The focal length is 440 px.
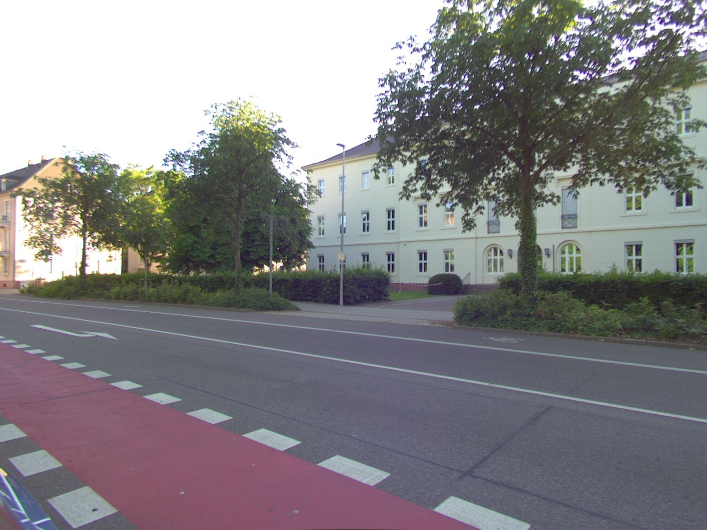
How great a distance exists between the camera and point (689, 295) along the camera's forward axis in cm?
1507

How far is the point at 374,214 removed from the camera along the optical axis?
141 feet

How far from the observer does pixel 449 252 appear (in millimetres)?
37217

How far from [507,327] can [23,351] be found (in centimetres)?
1143

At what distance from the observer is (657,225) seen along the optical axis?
1079 inches

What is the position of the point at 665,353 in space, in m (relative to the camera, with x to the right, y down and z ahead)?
(6.28, 1.73, 8.85)

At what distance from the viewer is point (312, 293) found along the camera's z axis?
996 inches

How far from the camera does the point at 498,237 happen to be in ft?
113

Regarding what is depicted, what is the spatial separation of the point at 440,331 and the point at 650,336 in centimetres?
515

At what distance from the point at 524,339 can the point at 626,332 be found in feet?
8.72

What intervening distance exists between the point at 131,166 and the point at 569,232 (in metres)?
43.8

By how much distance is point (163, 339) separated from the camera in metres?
10.1

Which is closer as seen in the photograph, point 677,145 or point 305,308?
point 677,145

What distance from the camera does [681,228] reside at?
1051 inches

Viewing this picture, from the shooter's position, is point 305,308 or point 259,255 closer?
point 305,308

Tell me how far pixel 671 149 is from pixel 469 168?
16.6 feet

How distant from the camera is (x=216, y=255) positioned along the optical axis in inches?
1348

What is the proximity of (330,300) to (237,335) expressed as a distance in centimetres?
1315

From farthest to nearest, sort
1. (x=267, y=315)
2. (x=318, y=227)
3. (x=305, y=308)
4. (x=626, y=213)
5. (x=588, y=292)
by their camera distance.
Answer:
(x=318, y=227) → (x=626, y=213) → (x=305, y=308) → (x=267, y=315) → (x=588, y=292)

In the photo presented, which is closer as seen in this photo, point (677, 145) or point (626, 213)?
point (677, 145)

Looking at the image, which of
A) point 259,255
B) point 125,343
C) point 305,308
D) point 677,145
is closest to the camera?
point 125,343

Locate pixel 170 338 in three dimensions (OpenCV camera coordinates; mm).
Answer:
(-4318, 1679, 10427)

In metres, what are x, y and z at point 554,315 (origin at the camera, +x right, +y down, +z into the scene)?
(5.61, 1.37, 12.27)
